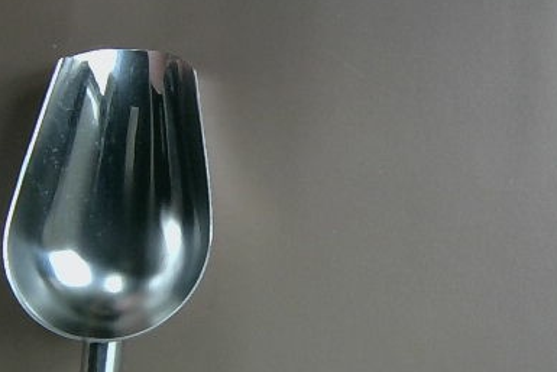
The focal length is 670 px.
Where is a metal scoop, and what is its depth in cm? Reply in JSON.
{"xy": [107, 238], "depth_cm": 33.7}
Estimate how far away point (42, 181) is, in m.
0.33
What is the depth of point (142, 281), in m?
0.34
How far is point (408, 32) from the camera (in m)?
0.36
